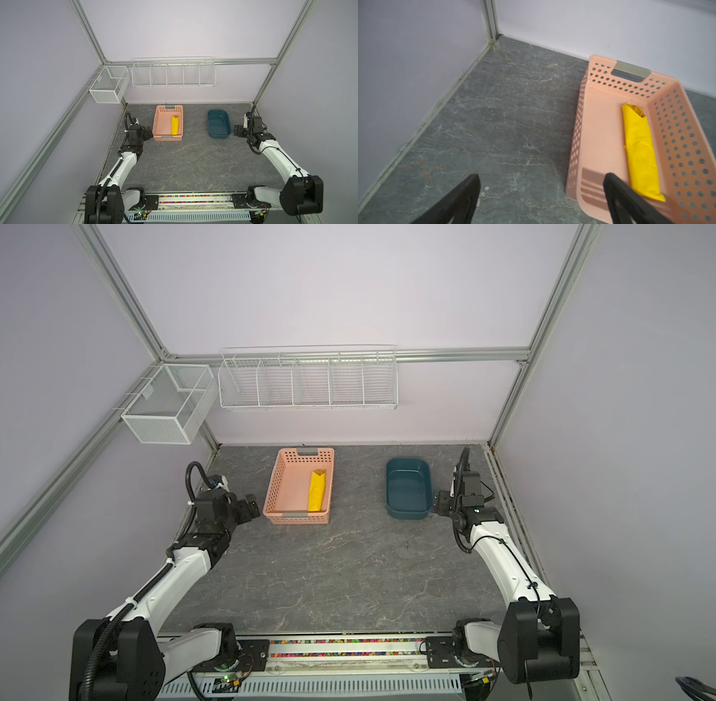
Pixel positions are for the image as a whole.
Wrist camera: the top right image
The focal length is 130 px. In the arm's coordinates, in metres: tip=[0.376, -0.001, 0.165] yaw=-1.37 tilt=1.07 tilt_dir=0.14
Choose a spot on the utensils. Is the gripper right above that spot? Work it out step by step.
Utensils: at (639, 111)
Spot straight below the gripper: (527, 194)
Gap right in the picture ≈ 0.262 m
Gap up in the picture ≈ 0.158 m
Picture right, in the arm's axes = (cos(yaw), sin(yaw)) = (cos(-1.37), sin(-1.37)) = (0.199, -0.980)
Picture up, in the arm's axes = (-sin(yaw), cos(yaw)) = (0.980, 0.199)
Move = gap right × picture right + gap up × picture up = 0.262 × (0.199, -0.980) + 0.158 × (0.980, 0.199) = (0.207, -0.225) m
Goal = tip + move = (0.376, -0.001) + (0.207, -0.225) = (0.583, -0.226) m
Length of the move = √(0.207² + (-0.225)²) = 0.306 m
Lined up (within 0.02 m)? 0.306 ≥ 0.02, so no
